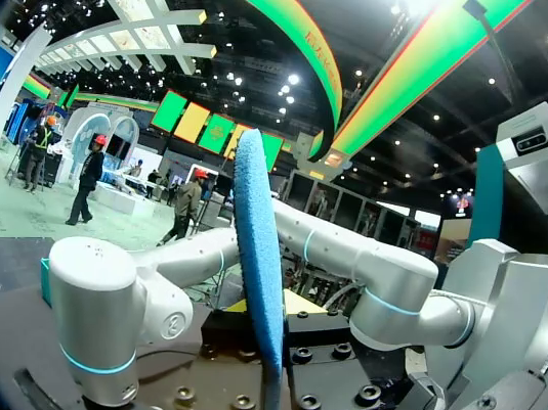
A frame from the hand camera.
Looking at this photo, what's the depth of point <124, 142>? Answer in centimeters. 492.3 centimeters.
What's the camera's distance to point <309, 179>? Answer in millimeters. Maybe 2394 millimeters.
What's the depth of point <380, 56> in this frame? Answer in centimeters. 357.9 centimeters.
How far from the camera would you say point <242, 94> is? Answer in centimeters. I'd estimate 628.3 centimeters.
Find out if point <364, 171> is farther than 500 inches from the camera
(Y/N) N
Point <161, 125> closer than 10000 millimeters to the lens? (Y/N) Y
